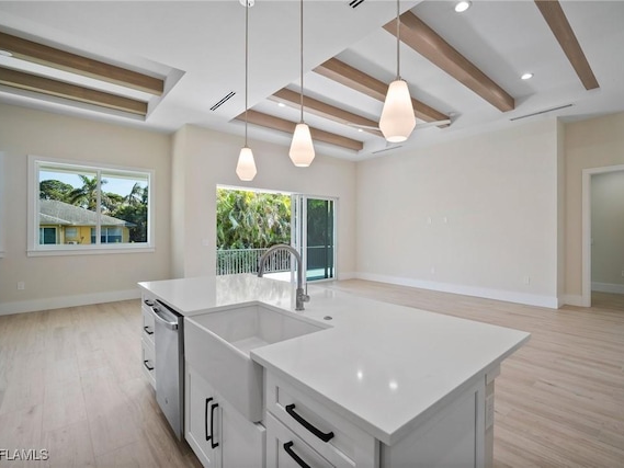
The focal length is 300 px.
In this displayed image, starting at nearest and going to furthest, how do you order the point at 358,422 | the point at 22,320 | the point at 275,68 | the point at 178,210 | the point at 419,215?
1. the point at 358,422
2. the point at 275,68
3. the point at 22,320
4. the point at 178,210
5. the point at 419,215

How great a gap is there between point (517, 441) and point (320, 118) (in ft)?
16.1

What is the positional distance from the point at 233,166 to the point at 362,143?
2.99 m

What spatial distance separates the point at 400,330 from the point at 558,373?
7.40ft

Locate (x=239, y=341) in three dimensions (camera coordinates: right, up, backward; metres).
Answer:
(-0.44, -0.65, -1.86)

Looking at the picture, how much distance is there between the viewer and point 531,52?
3305 mm

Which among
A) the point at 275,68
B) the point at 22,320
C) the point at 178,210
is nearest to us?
the point at 275,68

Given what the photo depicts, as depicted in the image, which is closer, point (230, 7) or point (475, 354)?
point (475, 354)

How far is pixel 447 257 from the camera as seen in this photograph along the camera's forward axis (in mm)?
5942

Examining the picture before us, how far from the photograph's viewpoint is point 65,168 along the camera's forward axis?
497 cm

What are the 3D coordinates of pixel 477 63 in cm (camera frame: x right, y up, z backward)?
(201, 208, -358)

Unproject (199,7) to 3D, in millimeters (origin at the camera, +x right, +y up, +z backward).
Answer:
(-877, 1775, -2396)

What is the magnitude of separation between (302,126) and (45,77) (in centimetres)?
424

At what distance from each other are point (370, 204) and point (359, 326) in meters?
6.35

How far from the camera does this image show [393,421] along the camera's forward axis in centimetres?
68

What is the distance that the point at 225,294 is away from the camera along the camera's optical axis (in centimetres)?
209

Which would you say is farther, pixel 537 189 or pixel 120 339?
pixel 537 189

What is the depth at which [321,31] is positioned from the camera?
2553 millimetres

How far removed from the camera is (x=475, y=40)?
10.2 feet

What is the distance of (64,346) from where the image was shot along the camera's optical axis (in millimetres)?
3342

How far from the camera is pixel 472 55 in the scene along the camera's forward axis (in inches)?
134

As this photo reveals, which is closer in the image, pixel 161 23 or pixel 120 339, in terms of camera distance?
pixel 161 23

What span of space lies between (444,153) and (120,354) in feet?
20.2
